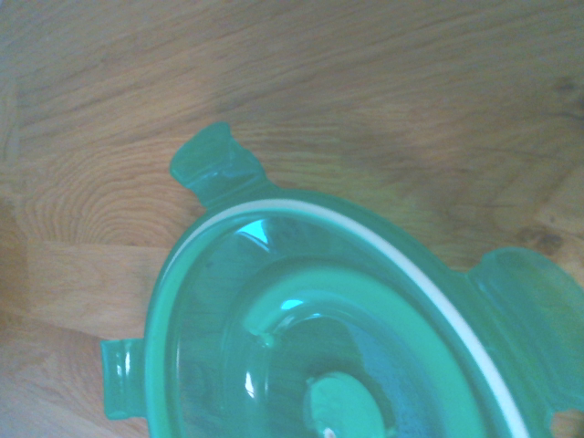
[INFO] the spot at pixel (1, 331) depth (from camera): 38.0 centimeters
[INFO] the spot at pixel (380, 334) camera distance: 17.5 centimeters
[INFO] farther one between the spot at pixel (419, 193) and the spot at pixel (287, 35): The spot at pixel (287, 35)
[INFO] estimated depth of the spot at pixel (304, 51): 19.1 centimeters
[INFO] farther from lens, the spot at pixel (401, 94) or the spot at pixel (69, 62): The spot at pixel (69, 62)
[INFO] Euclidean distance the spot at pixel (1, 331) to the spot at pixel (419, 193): 33.1 centimeters
